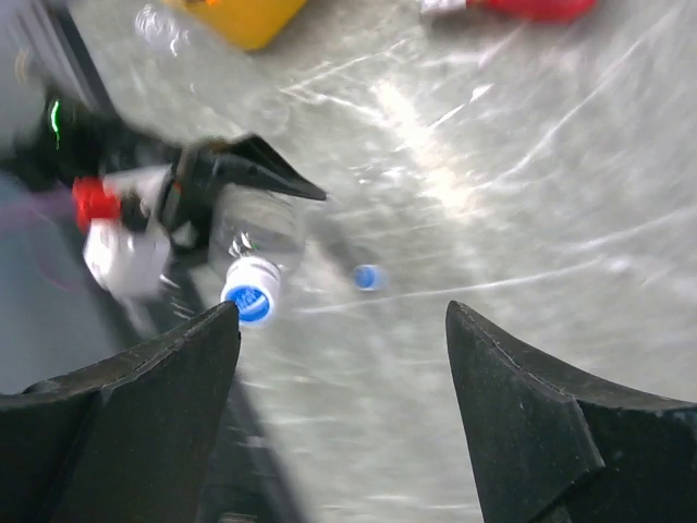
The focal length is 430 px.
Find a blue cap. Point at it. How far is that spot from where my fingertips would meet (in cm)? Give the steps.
Where the fingertips would meet: at (341, 312), depth: about 14.9 cm
Blue cap: at (368, 278), depth: about 48.6 cm
Forward = object depth - fingertip depth = 48.6 - 14.9 = 33.7 cm
Right of the fingertips: about 1.9 cm
Down from the fingertips: about 0.3 cm
Straight-line distance = sqrt(forward^2 + right^2 + down^2) = sqrt(33.7^2 + 1.9^2 + 0.3^2) = 33.8 cm
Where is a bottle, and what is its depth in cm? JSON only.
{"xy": [257, 234], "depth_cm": 32.4}
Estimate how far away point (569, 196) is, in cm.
44.2
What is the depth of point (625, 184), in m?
0.428
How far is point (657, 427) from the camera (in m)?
0.044
